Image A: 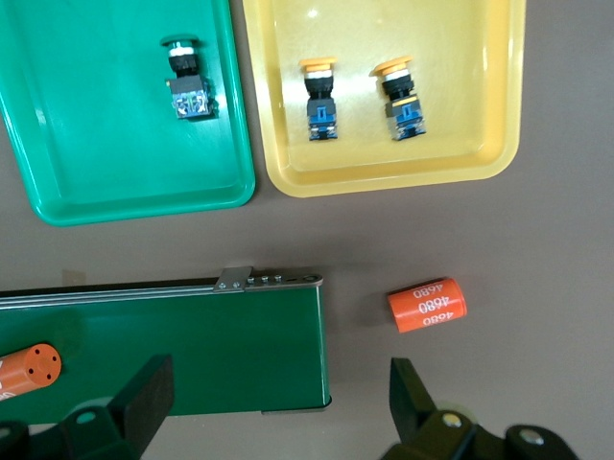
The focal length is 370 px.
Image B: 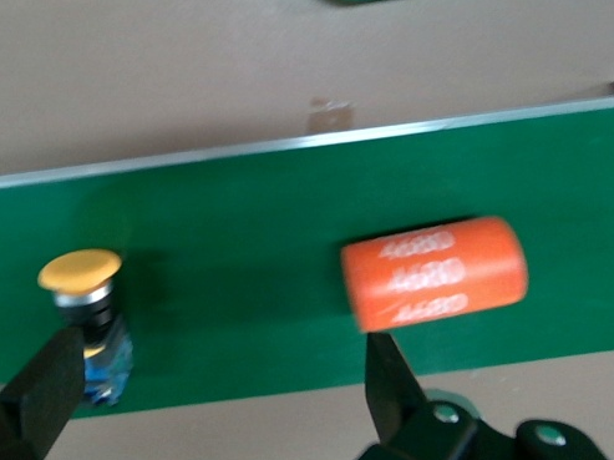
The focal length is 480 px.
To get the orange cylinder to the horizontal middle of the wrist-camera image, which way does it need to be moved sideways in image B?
Left
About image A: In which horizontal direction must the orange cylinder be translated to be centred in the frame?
Left
